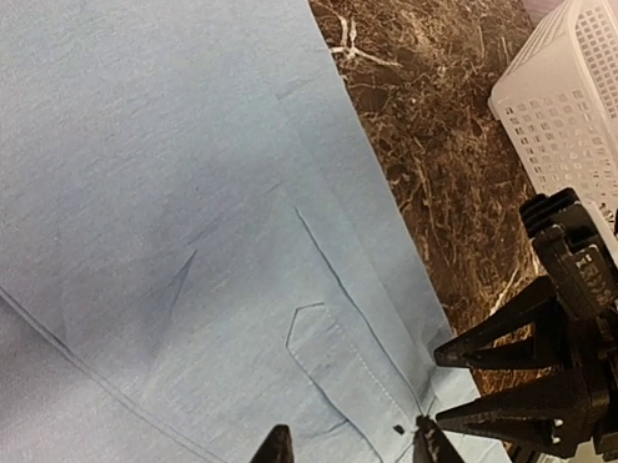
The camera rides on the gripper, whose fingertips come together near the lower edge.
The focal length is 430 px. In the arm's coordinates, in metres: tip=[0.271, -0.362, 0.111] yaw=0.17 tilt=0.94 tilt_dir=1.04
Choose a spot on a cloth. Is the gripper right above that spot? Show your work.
Cloth: pixel (190, 273)
Where the gripper would land: (205, 389)
Error right in the picture ≈ -0.008 m
Error up in the picture ≈ 0.048 m
Picture right, in the arm's axes = (cos(yaw), sin(yaw)) = (cos(0.17), sin(0.17)) = (0.986, 0.169)
Picture up, in the arm's axes = (-sin(yaw), cos(yaw)) = (-0.169, 0.986)
Move = error right × picture right + error up × picture up = -0.008 × (0.986, 0.169) + 0.048 × (-0.169, 0.986) = (-0.016, 0.046) m
New position = tip + move = (0.271, -0.362) + (-0.016, 0.046) = (0.255, -0.316) m
Length of the move = √((-0.016)² + 0.046²) = 0.049 m
Lined up (within 0.02 m)? 0.049 ≥ 0.02, so no
